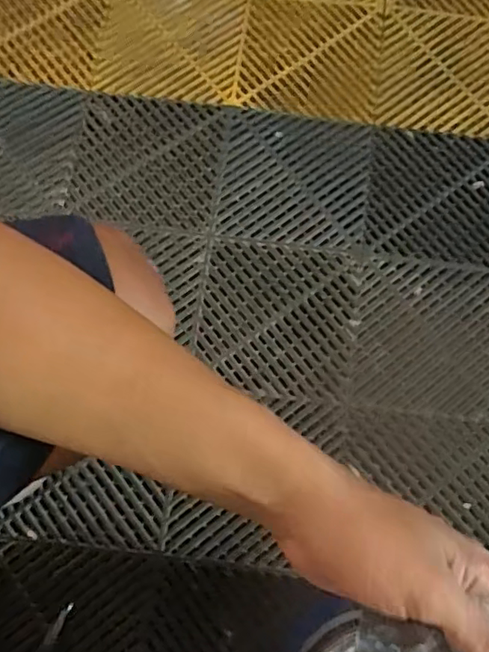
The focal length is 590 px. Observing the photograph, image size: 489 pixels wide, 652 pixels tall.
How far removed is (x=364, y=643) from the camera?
0.295 m

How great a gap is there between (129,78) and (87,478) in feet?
1.815

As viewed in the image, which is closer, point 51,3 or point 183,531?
point 183,531

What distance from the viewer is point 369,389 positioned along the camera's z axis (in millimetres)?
730

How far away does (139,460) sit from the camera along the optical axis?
31.1 centimetres

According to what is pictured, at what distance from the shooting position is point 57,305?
0.303 meters

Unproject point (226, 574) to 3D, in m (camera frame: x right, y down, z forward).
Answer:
(-0.019, 0.286, 0.677)

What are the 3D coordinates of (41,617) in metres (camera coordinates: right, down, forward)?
(-0.227, 0.330, 0.680)

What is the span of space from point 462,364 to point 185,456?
532mm

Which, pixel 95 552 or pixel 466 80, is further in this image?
pixel 466 80

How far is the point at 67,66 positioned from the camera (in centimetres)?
87.0

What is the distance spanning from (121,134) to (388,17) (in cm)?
42.8

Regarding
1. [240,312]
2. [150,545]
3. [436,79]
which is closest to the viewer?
[150,545]

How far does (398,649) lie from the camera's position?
29.1cm

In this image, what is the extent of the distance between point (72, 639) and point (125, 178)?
1.868 feet

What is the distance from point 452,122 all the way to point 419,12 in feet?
0.622

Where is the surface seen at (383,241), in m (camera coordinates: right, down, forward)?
(0.185, -0.111, 0.774)

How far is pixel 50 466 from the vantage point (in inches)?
15.77

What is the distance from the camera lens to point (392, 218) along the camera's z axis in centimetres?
78.9

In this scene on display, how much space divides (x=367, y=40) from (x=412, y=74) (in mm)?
83

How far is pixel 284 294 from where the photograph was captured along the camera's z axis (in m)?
0.765

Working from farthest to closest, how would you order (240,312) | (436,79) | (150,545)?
(436,79)
(240,312)
(150,545)

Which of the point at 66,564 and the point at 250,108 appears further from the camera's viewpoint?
the point at 250,108
